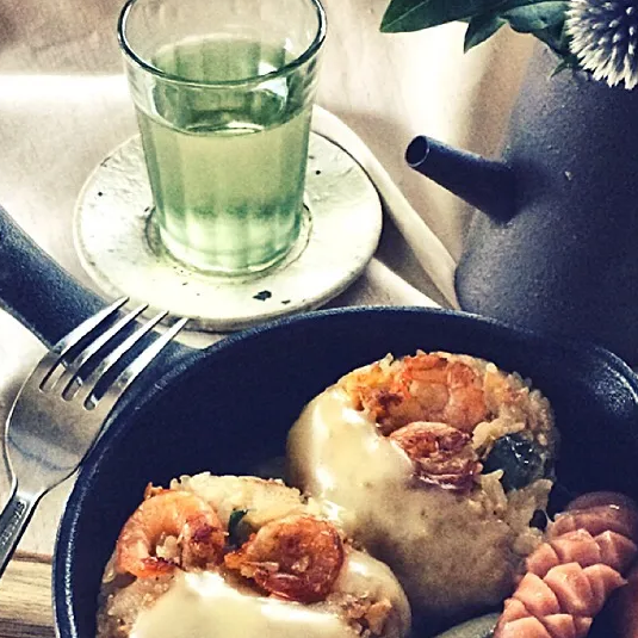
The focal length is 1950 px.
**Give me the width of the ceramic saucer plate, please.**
0.093 meters

